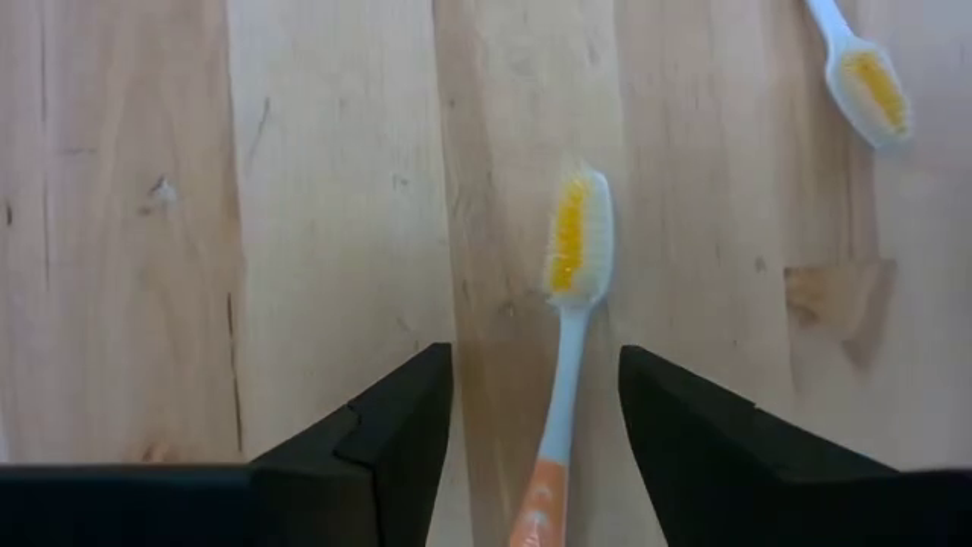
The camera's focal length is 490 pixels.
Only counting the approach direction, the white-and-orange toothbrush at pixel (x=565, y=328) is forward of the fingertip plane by 10 millimeters.
